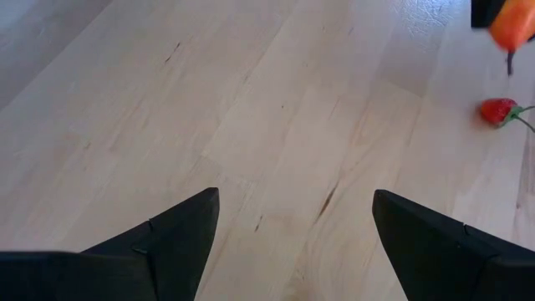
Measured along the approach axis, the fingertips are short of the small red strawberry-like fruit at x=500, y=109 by 127 millimeters.
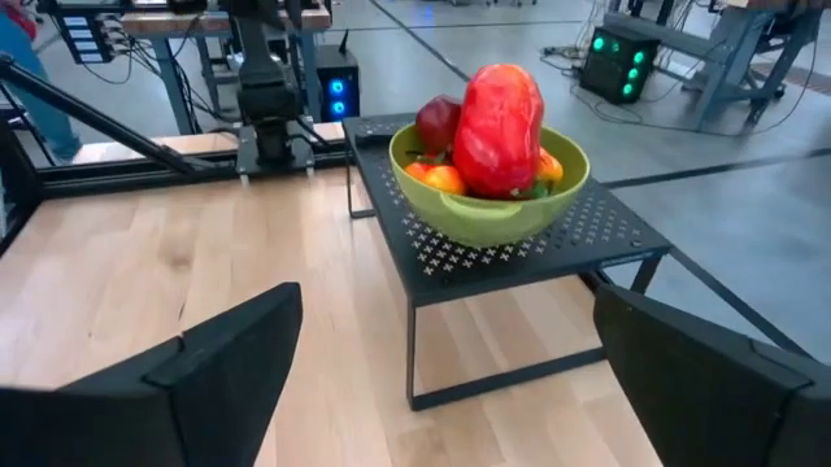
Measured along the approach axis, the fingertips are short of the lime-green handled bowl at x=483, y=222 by 159 millimeters.
